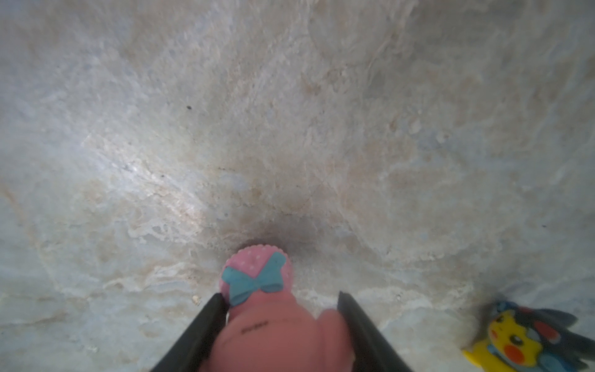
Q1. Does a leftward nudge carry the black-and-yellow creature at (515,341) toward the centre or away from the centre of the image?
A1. toward the centre

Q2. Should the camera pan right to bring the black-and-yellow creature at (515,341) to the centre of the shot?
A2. yes

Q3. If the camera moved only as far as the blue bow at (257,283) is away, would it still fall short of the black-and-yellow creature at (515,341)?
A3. yes

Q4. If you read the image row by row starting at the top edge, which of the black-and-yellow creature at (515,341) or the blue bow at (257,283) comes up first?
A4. the blue bow

